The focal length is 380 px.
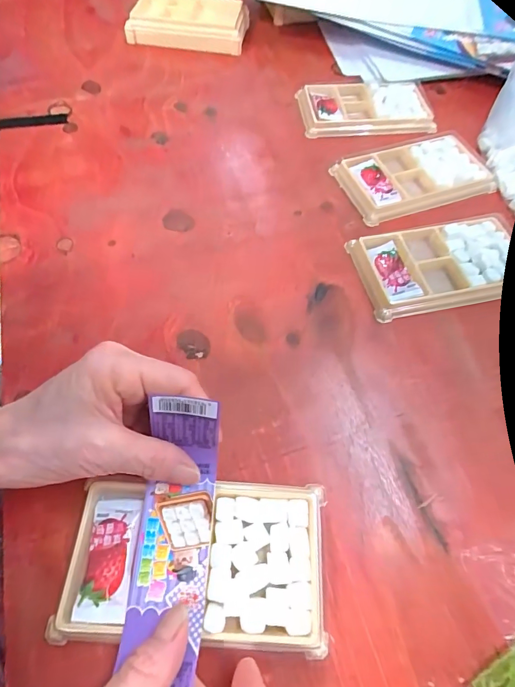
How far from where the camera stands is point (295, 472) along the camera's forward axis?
0.768 feet

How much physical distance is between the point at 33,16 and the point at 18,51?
9.0 centimetres

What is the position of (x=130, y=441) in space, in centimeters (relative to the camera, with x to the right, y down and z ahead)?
(-6.3, 4.9, 19.0)

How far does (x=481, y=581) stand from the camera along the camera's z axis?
0.680 feet

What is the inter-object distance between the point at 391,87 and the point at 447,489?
0.42 meters

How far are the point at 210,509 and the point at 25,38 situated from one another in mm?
651

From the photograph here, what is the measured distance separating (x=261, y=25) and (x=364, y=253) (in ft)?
1.40

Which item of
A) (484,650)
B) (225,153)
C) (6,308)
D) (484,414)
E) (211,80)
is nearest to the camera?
(484,650)

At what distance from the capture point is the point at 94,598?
0.19 meters

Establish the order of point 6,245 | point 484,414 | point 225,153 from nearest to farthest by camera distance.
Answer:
1. point 484,414
2. point 6,245
3. point 225,153

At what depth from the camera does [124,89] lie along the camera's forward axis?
42.9 centimetres

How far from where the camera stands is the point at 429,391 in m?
0.26

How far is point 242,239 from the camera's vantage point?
1.059 feet

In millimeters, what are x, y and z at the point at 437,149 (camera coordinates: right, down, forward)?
(176, -189, 372)

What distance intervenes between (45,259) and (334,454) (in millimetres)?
269

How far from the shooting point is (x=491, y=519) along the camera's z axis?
0.22m

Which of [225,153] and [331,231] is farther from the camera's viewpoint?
[225,153]

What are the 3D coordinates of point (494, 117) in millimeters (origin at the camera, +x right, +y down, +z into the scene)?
(239, -229, 385)

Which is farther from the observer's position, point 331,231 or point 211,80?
point 211,80

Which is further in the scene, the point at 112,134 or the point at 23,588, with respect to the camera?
the point at 112,134

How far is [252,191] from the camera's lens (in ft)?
1.18

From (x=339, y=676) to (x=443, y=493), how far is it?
0.11m

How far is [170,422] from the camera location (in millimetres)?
204
